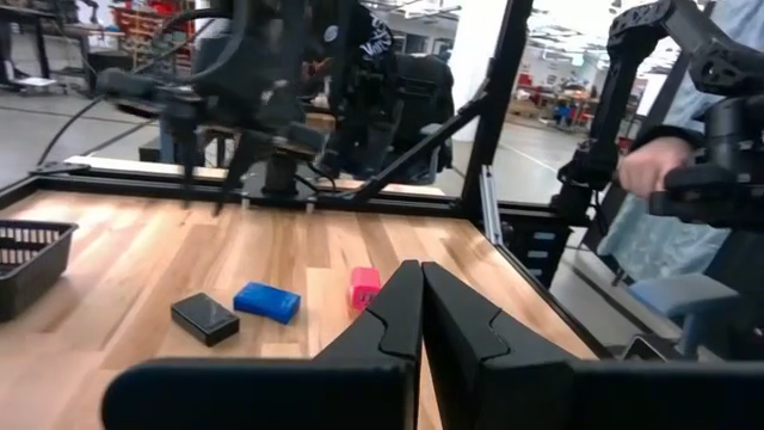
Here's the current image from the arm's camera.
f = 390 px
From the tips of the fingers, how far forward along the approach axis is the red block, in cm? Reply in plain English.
Still 29.7 cm.
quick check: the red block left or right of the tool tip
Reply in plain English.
Should be left.
